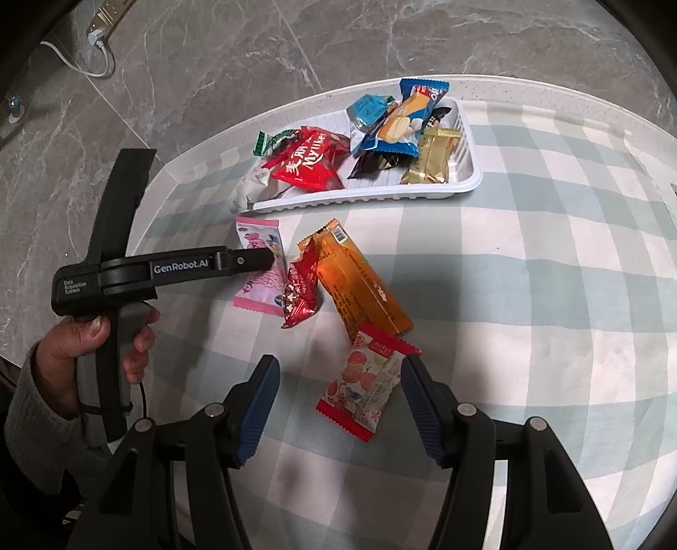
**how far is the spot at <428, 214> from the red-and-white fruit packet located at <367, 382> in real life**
5.7 inches.

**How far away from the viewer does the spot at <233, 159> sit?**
16.2 inches.

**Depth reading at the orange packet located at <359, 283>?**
7.4 inches.

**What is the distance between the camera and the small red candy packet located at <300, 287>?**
7.4 inches.

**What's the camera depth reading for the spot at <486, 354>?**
5.6 inches.

